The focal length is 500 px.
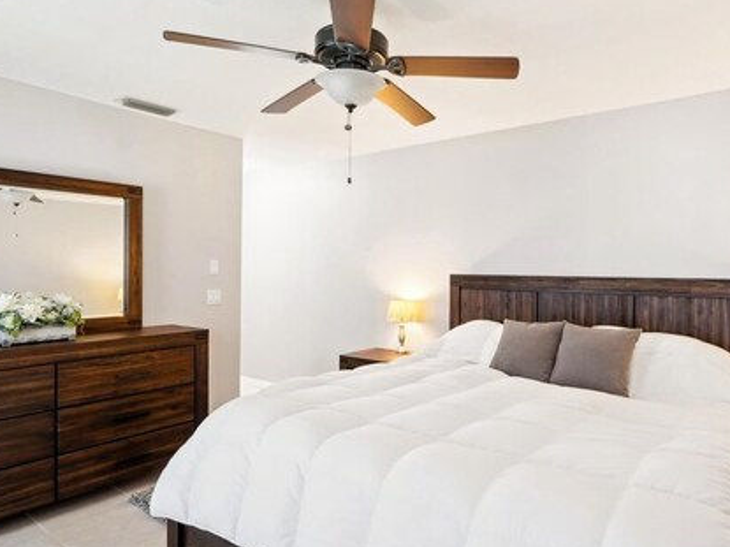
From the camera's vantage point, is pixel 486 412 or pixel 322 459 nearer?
pixel 322 459

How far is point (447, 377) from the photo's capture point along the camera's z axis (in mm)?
2709

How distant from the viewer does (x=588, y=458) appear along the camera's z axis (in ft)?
4.91

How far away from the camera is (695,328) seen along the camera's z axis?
2847mm

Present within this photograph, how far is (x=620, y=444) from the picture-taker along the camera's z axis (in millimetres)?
1629

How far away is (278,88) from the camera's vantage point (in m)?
3.21

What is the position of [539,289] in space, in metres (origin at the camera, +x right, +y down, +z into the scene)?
(1.27, 0.12, 3.53)

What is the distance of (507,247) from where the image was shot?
12.5 feet

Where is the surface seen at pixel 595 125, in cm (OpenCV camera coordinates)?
(160, -103, 335)

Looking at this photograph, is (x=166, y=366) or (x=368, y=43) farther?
(x=166, y=366)

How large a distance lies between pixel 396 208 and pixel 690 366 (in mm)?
2774

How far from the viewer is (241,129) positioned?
4.18 meters

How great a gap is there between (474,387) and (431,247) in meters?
1.94

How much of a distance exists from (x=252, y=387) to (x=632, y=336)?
4.32 metres

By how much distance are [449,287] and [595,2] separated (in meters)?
2.49

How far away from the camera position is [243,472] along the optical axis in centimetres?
193

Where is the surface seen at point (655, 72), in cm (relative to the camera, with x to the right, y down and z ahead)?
(161, -111, 263)

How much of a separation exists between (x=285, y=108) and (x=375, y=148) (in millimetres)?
2159

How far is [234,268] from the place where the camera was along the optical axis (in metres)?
4.51

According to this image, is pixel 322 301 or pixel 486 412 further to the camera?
pixel 322 301

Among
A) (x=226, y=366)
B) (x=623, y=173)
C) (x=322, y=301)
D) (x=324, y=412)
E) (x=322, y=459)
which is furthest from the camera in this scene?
(x=322, y=301)

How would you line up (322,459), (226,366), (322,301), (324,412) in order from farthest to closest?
1. (322,301)
2. (226,366)
3. (324,412)
4. (322,459)

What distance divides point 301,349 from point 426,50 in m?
3.60
